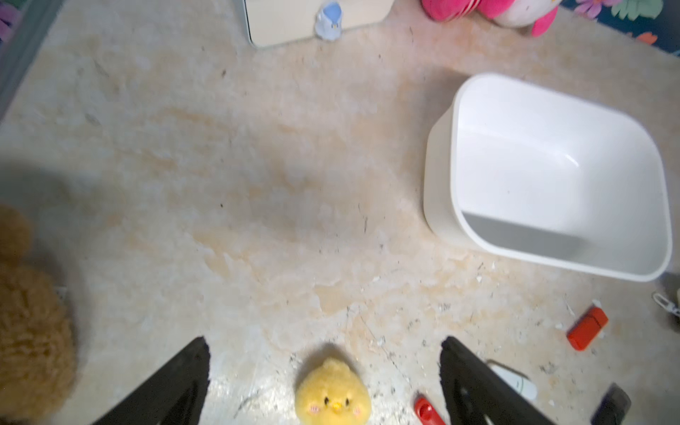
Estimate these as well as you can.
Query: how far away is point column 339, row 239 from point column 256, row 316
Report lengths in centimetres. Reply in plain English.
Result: As the crow flies, point column 256, row 316 to point column 339, row 239 is 10.2cm.
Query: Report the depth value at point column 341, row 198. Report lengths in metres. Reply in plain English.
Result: The camera sees point column 341, row 198 at a depth of 0.249m.
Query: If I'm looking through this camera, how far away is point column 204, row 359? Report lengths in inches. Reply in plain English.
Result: Looking through the camera, point column 204, row 359 is about 3.6in away.
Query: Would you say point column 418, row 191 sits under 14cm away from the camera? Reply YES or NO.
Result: NO
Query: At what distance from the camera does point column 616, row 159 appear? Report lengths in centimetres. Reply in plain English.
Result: Point column 616, row 159 is at a depth of 27.8cm.
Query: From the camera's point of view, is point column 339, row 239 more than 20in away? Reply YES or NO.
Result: NO
